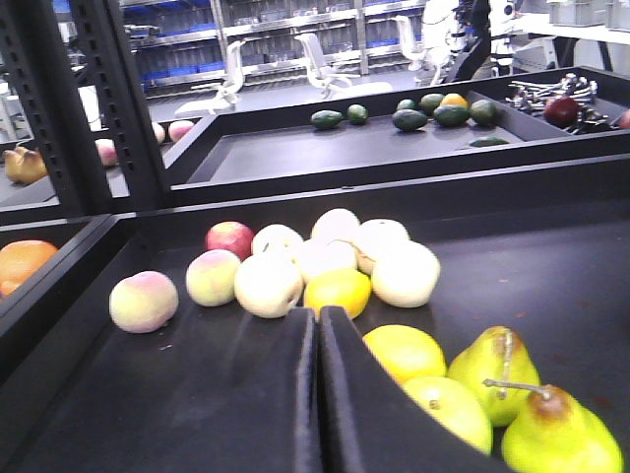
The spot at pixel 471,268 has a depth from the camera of six hundred sixty-four millimetres.
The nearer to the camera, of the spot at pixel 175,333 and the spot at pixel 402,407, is the spot at pixel 402,407.
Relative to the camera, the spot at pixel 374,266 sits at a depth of six hundred thirty-two millimetres.
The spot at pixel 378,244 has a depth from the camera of six hundred forty-three millimetres.
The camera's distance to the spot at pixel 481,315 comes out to five hundred sixty-six millimetres.
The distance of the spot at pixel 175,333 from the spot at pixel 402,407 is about five hundred eighty-five millimetres.
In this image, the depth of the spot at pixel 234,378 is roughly five hundred twenty-eight millimetres.
